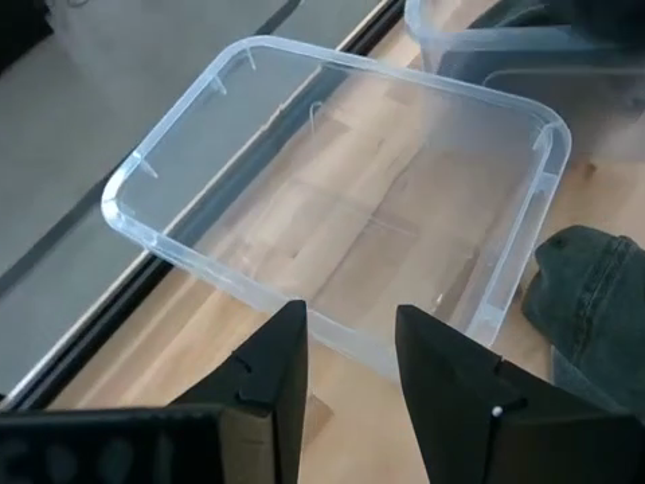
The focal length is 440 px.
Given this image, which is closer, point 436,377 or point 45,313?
point 436,377

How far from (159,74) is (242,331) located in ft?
6.503

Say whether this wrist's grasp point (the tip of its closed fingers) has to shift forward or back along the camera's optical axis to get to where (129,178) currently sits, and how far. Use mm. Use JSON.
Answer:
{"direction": "forward", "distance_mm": 185}

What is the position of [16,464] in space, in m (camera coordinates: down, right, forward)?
(0.019, -0.026, 0.036)

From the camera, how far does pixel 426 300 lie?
1.219 ft

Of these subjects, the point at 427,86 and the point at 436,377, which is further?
the point at 427,86

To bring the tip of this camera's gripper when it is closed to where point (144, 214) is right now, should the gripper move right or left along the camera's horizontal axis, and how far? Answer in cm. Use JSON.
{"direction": "left", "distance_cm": 13.8}

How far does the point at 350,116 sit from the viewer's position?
485 millimetres

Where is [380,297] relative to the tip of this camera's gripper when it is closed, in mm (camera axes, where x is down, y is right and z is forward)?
(28, 42, 269)

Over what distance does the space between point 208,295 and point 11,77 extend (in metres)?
2.481

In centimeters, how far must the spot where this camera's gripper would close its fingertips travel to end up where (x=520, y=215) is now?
16.9

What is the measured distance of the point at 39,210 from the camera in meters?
1.736

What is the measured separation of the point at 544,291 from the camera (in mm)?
307

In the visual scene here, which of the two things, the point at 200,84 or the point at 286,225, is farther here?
the point at 286,225

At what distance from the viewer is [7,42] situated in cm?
213.9

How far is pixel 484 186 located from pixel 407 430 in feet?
0.765

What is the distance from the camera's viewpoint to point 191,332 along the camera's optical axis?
39.1 centimetres

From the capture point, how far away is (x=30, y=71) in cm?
218.1

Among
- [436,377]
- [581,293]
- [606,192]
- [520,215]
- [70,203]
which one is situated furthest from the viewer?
[70,203]

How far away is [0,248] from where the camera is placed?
5.480 ft

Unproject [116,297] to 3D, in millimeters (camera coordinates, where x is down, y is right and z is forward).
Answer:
(53, -196, 408)

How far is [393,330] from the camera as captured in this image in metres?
0.364

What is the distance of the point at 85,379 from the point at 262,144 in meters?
0.283

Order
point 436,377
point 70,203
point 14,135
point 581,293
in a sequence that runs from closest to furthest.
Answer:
point 436,377 → point 581,293 → point 70,203 → point 14,135

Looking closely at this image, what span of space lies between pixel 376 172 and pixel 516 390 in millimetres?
390

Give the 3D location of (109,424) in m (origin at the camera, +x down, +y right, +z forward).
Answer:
(0.015, -0.017, 0.035)

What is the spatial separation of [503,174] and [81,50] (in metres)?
2.456
